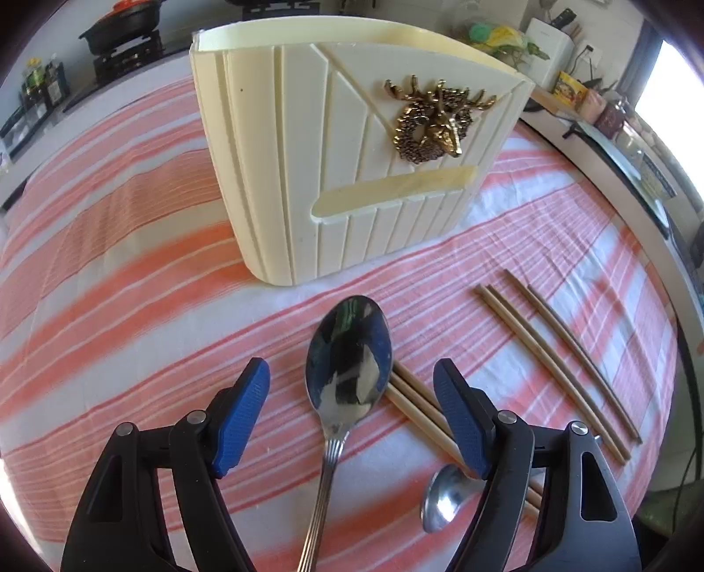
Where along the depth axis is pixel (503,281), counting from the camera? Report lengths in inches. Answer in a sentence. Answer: It's roughly 6.9 inches from the lens.
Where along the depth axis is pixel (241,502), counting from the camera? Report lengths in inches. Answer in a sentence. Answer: It's roughly 3.7 inches from the lens.
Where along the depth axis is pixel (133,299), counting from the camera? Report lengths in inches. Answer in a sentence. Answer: It's roughly 5.1 inches from the lens.
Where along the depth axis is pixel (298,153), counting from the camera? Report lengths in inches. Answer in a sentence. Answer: It's roughly 3.1 inches from the lens.
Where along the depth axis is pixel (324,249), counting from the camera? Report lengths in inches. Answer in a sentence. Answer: It's roughly 5.2 inches from the lens.
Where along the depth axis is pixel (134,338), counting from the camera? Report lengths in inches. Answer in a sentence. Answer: It's roughly 4.8 inches from the lens.
